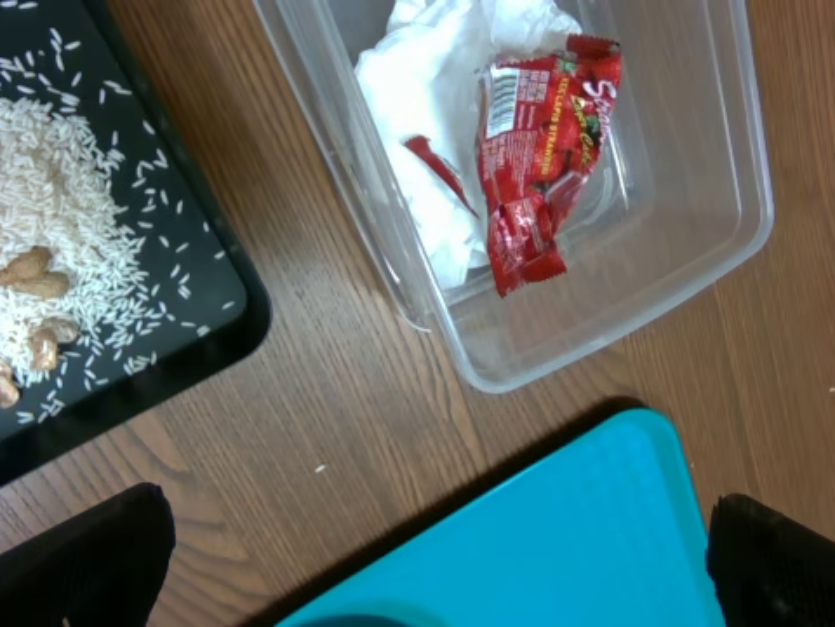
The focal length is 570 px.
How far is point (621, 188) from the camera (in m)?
0.370
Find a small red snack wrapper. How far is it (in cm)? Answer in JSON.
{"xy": [550, 94], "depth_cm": 26.7}
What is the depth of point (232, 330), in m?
0.302
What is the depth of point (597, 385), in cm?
40.3
